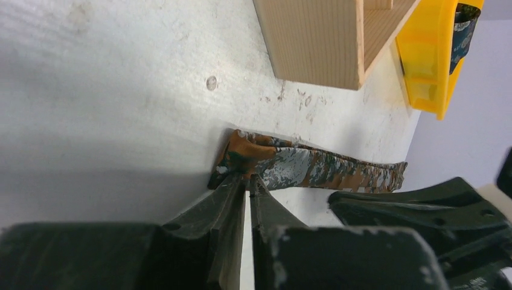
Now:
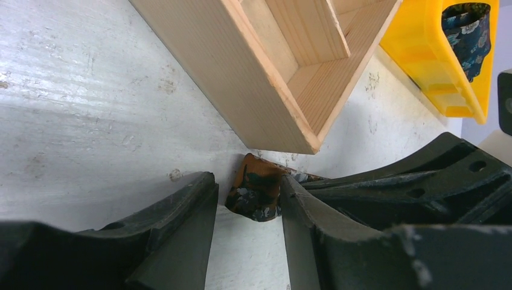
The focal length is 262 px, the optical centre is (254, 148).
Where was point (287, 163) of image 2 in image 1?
[300, 106]
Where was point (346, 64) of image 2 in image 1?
[389, 14]
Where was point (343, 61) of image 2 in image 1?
[385, 12]
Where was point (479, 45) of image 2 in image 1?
[462, 45]
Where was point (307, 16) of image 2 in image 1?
out of view
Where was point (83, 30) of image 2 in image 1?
out of view
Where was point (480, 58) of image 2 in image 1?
[458, 58]
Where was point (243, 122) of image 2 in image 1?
[287, 45]
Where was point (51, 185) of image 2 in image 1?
[93, 49]
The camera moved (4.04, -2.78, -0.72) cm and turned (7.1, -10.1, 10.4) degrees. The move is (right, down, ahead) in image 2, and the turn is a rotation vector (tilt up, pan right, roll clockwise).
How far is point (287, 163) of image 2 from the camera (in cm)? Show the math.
In image 1: (300, 106)
Lens distortion: small
Corrected for the turn = (300, 106) rotated by (-7.1, 10.1, -10.4) degrees = (343, 125)
Parallax in x = 343 - 287 = 56 px
Pixels from centre = 343 - 254 = 89 px
Depth = (focal length * move right - pixels from centre * move ahead) / parallax = (262 * 4.04 - 89 * (-0.72)) / 56 = (1058.48 - (-64.08)) / 56 = 1122.56 / 56 = 20.0 cm
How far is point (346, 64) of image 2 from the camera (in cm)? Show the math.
In image 1: (389, 14)
Lens distortion: small
Corrected for the turn = (389, 14) rotated by (-7.1, 10.1, -10.4) degrees = (417, 15)
Parallax in x = 417 - 346 = 71 px
Pixels from centre = 417 - 254 = 163 px
Depth = (focal length * move right - pixels from centre * move ahead) / parallax = (262 * 4.04 - 163 * (-0.72)) / 71 = (1058.48 - (-117.36)) / 71 = 1175.84 / 71 = 16.6 cm
